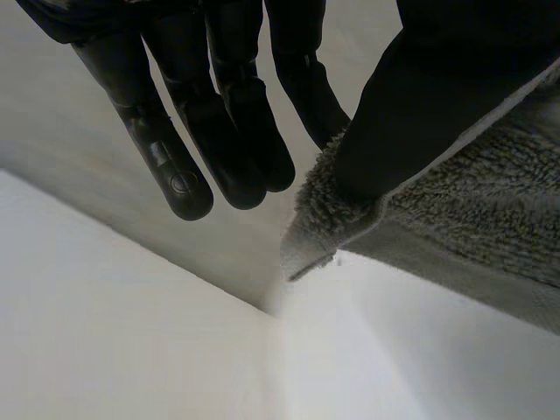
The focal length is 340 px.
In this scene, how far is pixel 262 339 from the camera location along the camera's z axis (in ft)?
1.86

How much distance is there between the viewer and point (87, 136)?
0.55m

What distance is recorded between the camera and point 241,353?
19.75 inches

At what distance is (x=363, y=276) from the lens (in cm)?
41.4

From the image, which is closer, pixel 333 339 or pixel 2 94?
pixel 333 339

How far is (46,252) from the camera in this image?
442 mm

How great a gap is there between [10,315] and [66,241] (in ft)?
0.55

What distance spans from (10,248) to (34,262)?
0.03 meters

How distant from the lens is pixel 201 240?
623 millimetres

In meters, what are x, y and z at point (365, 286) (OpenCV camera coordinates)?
(0.099, 0.086, 0.401)

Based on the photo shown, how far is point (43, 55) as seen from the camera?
50.7 centimetres

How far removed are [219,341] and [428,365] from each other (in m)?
0.32

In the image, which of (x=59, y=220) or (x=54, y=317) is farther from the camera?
(x=59, y=220)

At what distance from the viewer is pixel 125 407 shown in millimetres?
324

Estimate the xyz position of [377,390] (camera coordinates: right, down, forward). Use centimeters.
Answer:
(8.6, 15.8, 30.2)

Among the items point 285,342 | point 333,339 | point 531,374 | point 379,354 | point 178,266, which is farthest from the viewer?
point 178,266

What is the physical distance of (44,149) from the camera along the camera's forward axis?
54.5 centimetres

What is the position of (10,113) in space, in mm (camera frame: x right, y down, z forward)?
(-416, -154, 524)

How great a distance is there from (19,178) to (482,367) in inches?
26.11

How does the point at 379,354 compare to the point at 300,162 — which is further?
the point at 300,162

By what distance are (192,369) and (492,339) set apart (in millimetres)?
330

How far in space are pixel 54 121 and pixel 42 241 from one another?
0.662 ft

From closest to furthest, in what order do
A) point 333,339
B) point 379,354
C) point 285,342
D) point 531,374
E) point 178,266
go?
point 531,374, point 379,354, point 333,339, point 285,342, point 178,266
